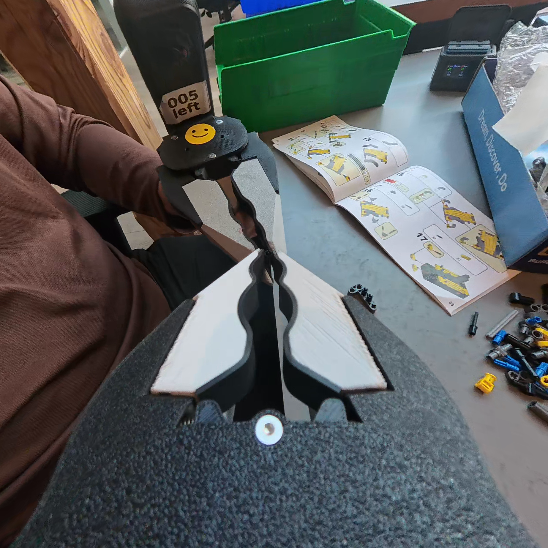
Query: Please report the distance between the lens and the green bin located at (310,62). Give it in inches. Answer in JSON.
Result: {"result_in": 13.8}
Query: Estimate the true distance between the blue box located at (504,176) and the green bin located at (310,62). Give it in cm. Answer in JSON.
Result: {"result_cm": 29.4}
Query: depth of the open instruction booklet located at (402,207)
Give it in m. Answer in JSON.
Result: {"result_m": 0.292}
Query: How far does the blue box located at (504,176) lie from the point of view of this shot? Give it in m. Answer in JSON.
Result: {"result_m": 0.264}
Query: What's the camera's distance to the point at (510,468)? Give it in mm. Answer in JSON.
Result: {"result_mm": 168}
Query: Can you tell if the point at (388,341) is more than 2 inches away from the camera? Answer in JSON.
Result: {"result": true}
